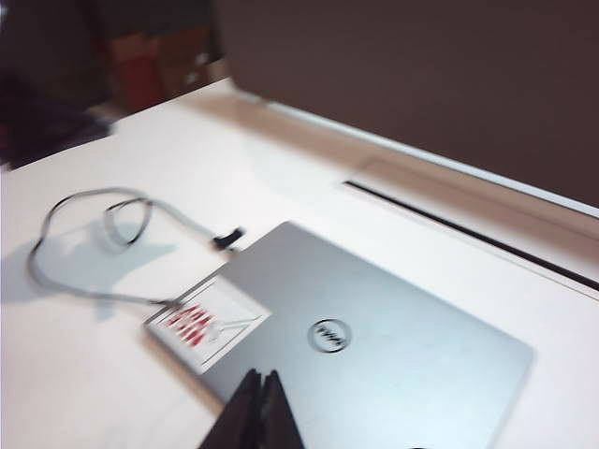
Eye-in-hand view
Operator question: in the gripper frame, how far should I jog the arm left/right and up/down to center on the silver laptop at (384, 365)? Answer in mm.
Right 79 millimeters, down 240 millimeters.
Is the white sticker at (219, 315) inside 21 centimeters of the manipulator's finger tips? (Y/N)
N.
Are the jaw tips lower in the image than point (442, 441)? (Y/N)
N.
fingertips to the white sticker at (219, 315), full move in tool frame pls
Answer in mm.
Left 87 millimeters, down 237 millimeters, forward 268 millimeters.
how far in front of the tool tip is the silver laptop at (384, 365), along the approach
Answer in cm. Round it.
21 centimeters.
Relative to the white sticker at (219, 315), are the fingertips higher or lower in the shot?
Lower.
